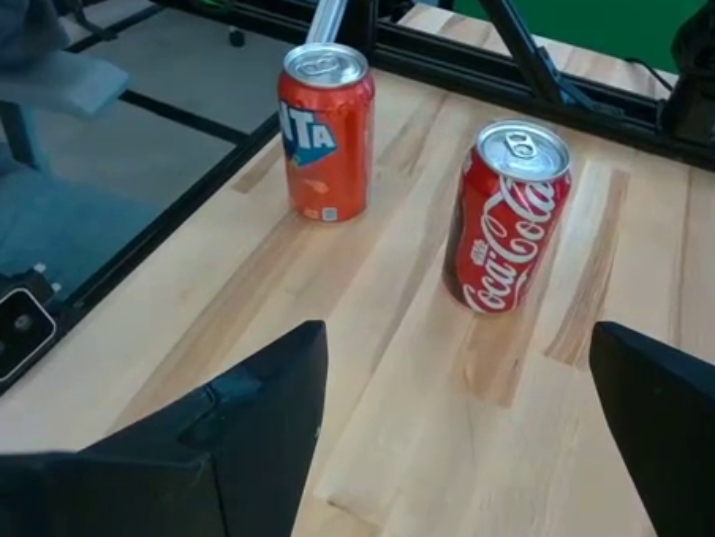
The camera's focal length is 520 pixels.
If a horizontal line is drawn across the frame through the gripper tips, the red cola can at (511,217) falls above it.
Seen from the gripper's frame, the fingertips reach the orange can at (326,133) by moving 76 mm to the left, 13 mm up and 252 mm forward.
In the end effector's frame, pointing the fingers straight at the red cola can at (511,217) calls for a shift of 38 mm to the right and 25 mm down.
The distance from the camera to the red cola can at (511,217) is 292 mm.
